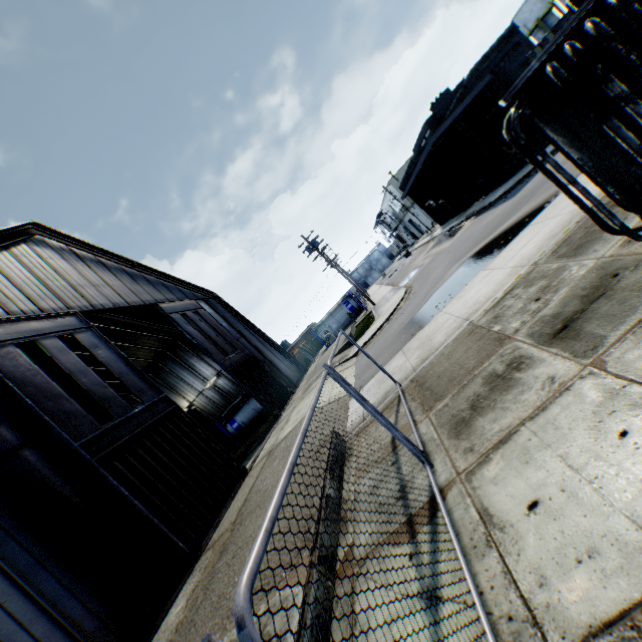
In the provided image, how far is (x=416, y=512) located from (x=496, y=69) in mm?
29132

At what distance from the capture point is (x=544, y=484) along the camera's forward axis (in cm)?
315

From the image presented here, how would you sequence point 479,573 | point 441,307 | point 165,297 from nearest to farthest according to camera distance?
1. point 479,573
2. point 441,307
3. point 165,297

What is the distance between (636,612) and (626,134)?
4.23 meters

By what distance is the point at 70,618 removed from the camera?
707 centimetres

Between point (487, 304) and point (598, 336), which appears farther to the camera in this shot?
point (487, 304)

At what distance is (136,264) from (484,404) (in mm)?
22978

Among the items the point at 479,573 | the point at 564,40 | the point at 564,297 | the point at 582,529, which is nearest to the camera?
the point at 582,529

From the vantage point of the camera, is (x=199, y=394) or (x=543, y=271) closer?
(x=543, y=271)

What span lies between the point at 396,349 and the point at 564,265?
22.8 feet

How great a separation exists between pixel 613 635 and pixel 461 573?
1.31 meters

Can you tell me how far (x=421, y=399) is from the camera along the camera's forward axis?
6824 mm

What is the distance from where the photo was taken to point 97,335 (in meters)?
14.1

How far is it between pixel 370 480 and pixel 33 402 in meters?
10.6

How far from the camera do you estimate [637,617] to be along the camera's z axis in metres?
1.99

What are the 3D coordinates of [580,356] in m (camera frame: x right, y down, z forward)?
(3.27, 0.45, 4.05)

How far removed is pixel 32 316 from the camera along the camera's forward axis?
12.4 metres

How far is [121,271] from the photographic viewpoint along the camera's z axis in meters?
20.3

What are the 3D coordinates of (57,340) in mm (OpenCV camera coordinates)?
(-10151, 754, 12375)

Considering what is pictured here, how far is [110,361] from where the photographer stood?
1352cm

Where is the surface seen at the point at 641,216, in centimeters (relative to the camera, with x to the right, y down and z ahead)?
(431, -141, 431)

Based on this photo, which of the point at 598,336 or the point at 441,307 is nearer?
the point at 598,336

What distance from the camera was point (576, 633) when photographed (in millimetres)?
2154
